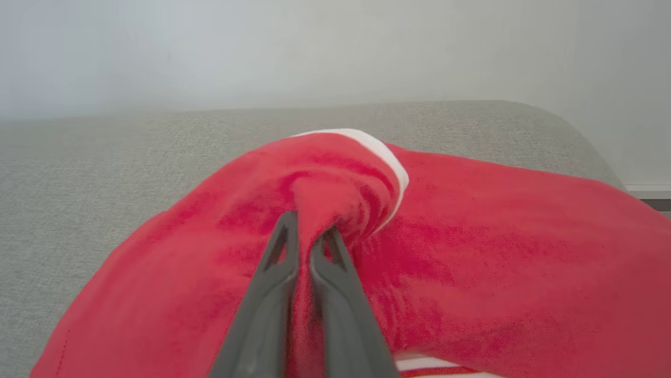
[request] I need to know: is the spot at x=269, y=106 nearer the camera than the spot at x=583, y=164 is?
[reply] No
[request] I need to know: is the spot at x=284, y=24 nearer the camera than the spot at x=156, y=199 is?
[reply] No
[request] I need to know: is the spot at x=125, y=105 nearer the camera than the spot at x=239, y=143 is?
[reply] No
[request] Distance of the spot at x=434, y=94 from camera < 30 centimeters?
[reply] No
[request] what's the real distance the spot at x=434, y=94 to the spot at x=156, y=199
Give it in centimetres. A rough figure will do.
[reply] 38 centimeters
